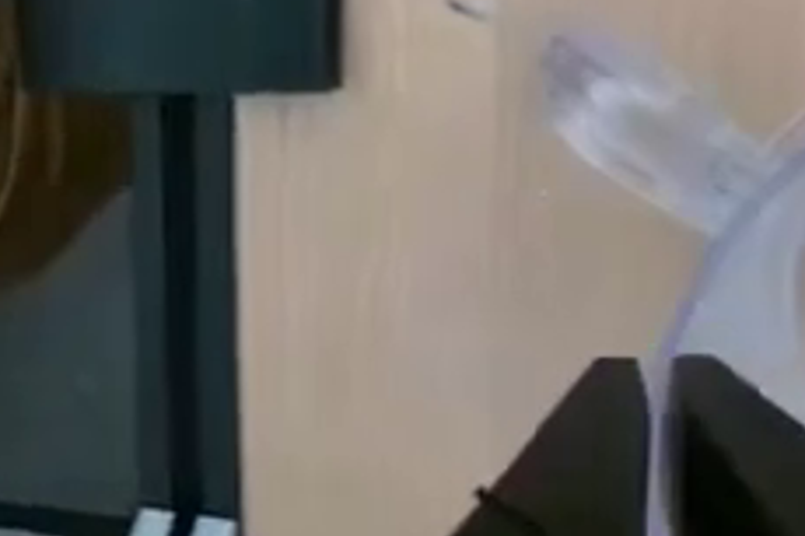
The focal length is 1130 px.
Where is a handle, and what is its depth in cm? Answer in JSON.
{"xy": [642, 127], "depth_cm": 17.8}
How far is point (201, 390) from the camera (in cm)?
20.3
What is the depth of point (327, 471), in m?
0.20
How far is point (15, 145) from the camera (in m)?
0.50
